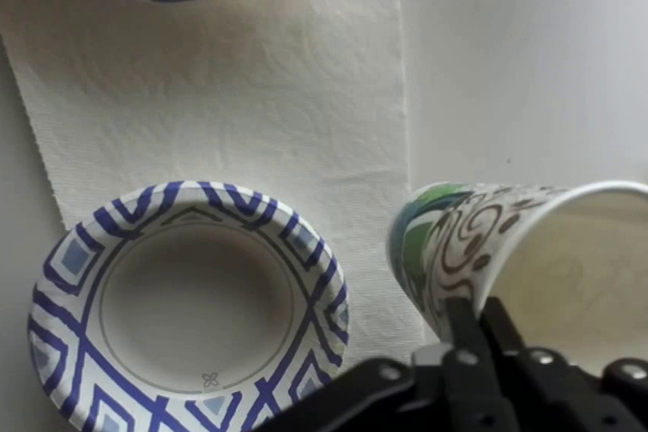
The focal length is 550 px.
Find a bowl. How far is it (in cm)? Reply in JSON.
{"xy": [188, 315], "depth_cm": 30.0}
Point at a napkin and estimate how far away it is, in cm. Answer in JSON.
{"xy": [235, 91], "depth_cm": 27.1}
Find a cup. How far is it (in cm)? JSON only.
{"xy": [585, 254], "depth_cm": 20.5}
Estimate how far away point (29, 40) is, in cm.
23.7
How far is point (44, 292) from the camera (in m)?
0.241
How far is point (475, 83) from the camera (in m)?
0.315
